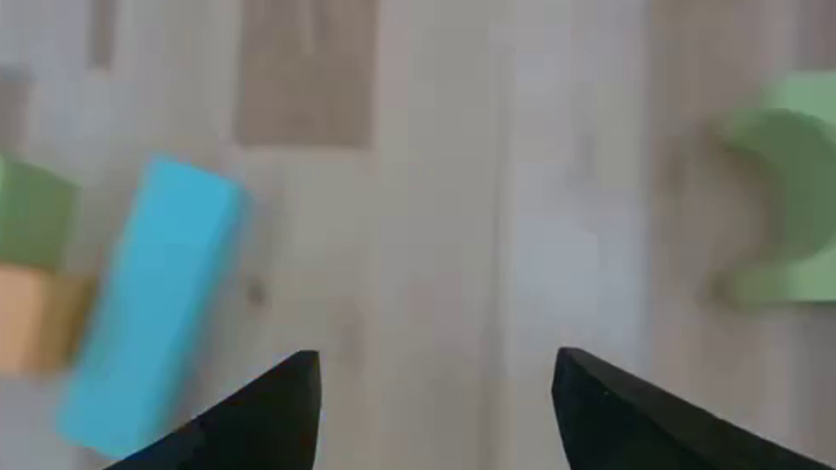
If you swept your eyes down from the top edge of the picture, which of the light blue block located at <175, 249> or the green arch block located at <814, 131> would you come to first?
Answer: the green arch block
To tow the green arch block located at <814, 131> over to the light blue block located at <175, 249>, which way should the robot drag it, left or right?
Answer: left
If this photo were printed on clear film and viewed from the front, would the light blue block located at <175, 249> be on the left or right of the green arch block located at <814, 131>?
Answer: left
